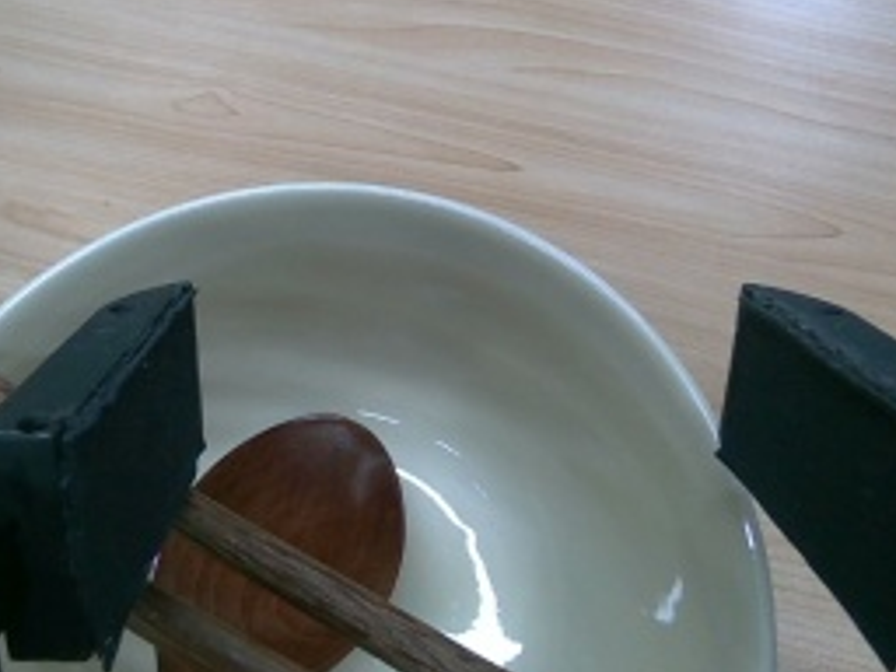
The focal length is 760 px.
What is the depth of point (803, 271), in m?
0.218
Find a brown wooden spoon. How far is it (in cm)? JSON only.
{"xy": [295, 491], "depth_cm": 14.7}
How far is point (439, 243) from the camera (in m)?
0.137
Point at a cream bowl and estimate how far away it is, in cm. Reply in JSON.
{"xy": [533, 299], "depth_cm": 13.4}
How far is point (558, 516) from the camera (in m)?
0.145
